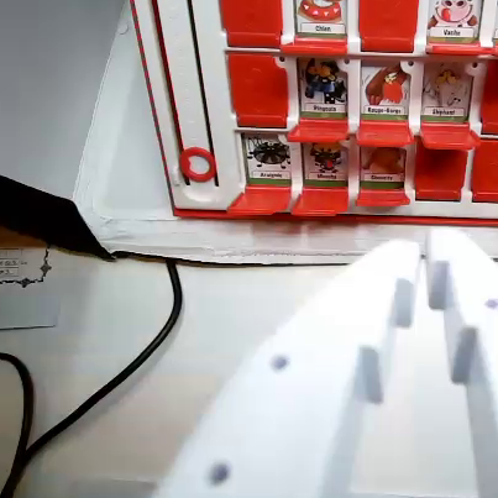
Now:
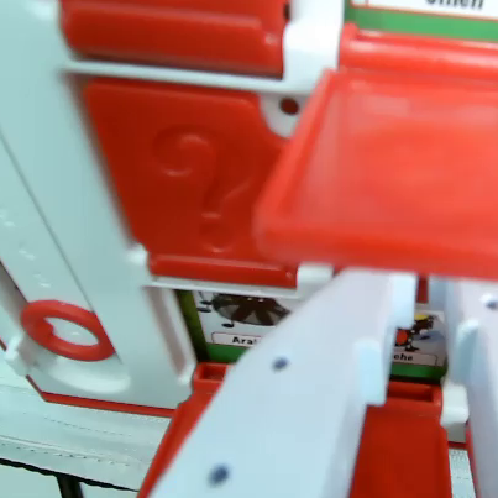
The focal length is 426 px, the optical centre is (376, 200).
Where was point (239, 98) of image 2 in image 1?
[268, 55]
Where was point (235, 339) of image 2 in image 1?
[261, 174]
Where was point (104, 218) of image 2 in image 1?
[225, 99]
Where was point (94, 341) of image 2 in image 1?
[207, 169]
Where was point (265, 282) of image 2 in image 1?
[275, 124]
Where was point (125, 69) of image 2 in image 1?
[241, 48]
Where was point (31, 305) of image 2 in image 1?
[184, 151]
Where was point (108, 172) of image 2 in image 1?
[229, 83]
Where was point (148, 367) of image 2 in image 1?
[228, 179]
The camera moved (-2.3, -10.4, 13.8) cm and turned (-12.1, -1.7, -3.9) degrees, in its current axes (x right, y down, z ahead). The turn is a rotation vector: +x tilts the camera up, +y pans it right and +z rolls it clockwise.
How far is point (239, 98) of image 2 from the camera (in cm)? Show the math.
Match in image 1: (268, 55)
Lens distortion: small
Corrected for the turn = (268, 55) rotated by (12.1, 1.7, 3.9) degrees = (285, -61)
Parallax in y = -61 - 98 = -159 px
Pixels from centre = -61 - 200 = -261 px
Depth = (focal length * move down - pixels from centre * move ahead) / parallax = (426 * (-10.4) - (-261) * 13.8) / (-159) = (-4430.4 - (-3601.8)) / (-159) = -828.6 / (-159) = 5.2 cm
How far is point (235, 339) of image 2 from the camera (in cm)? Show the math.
Match in image 1: (261, 174)
Lens distortion: small
Corrected for the turn = (261, 174) rotated by (12.1, 1.7, 3.9) degrees = (276, 74)
Parallax in y = 74 - 339 = -265 px
Pixels from centre = 74 - 200 = -126 px
Depth = (focal length * move down - pixels from centre * move ahead) / parallax = (426 * (-10.4) - (-126) * 13.8) / (-265) = (-4430.4 - (-1738.8)) / (-265) = -2691.6 / (-265) = 10.2 cm
